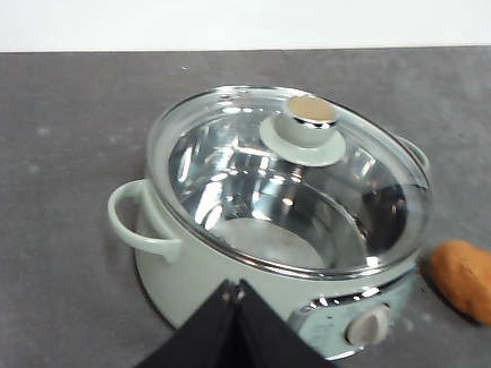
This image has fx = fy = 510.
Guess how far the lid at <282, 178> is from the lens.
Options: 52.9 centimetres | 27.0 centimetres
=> 52.9 centimetres
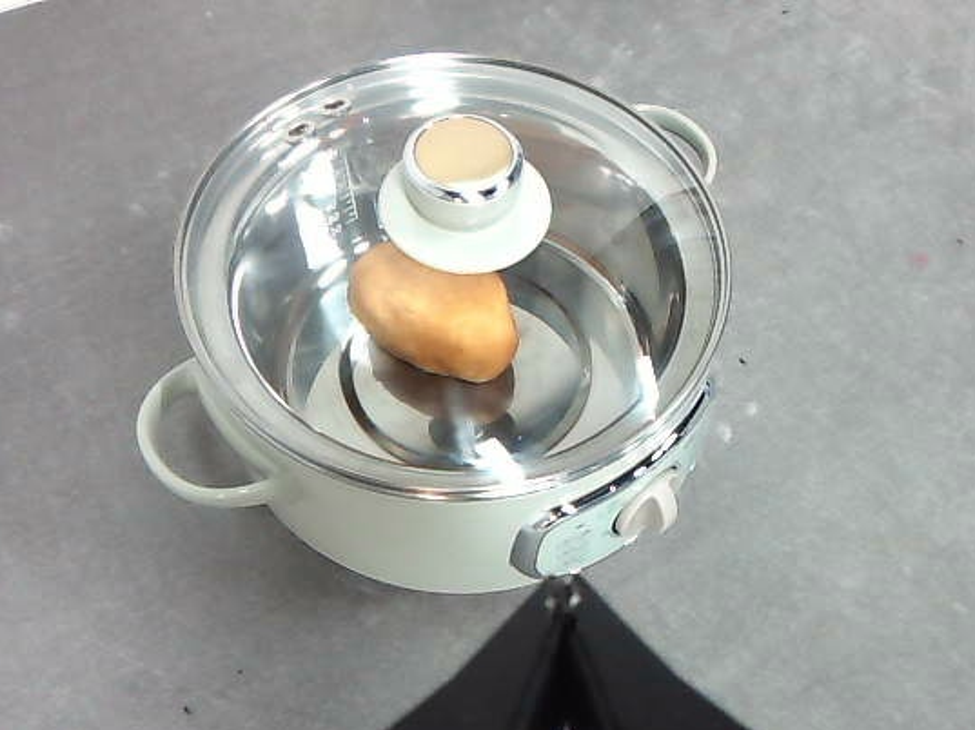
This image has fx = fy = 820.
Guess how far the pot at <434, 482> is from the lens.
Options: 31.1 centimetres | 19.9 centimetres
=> 31.1 centimetres
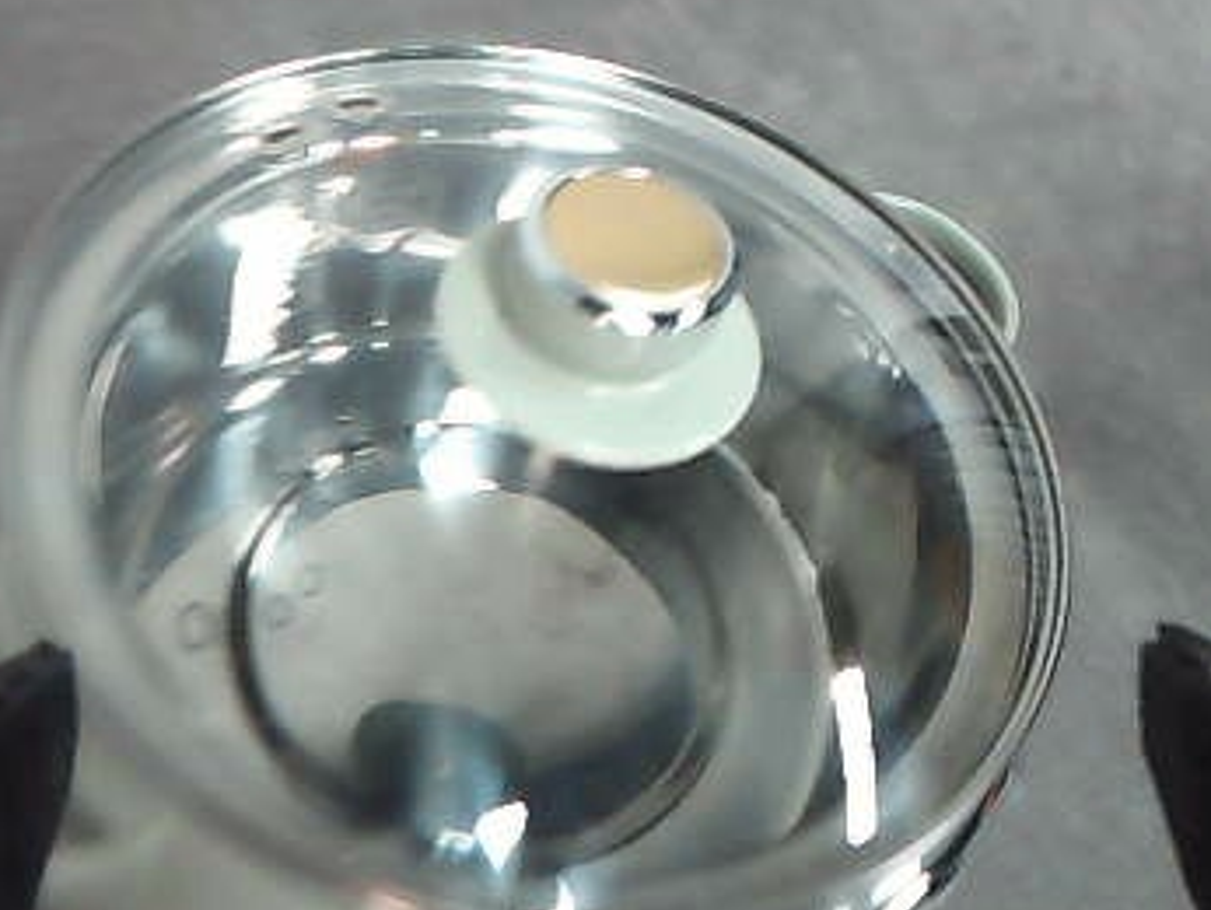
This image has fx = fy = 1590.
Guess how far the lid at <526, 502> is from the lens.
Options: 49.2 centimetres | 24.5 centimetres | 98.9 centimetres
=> 49.2 centimetres
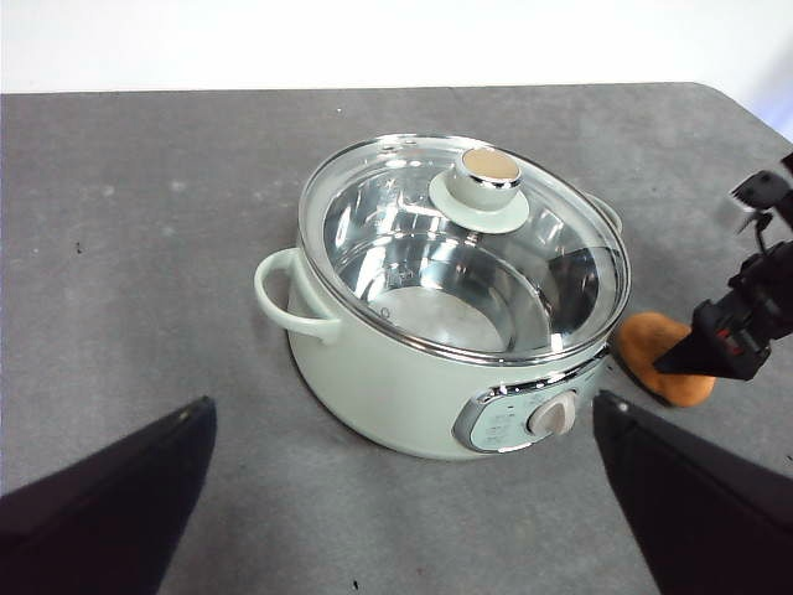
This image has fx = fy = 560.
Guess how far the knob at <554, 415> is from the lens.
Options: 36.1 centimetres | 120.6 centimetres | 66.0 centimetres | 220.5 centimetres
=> 36.1 centimetres
